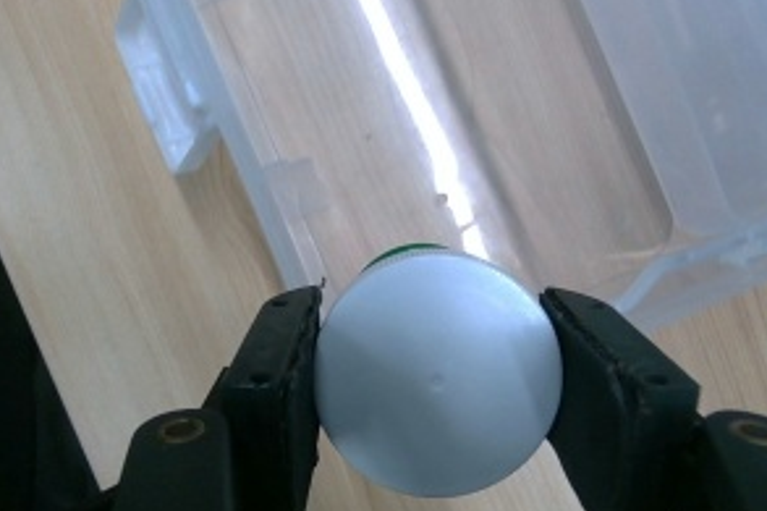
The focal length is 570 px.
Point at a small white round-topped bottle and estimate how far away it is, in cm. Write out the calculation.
Location: (435, 373)
Edge pixels: (438, 250), (438, 496)
Size in the image = 496 - 250 = 246 px
Actual size: about 3.7 cm
Distance = focal length * actual size / size in the image = 570 * 3.7 / 246 = 8.6 cm
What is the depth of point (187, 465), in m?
0.062
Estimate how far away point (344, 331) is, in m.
0.086
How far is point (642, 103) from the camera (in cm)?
28.9
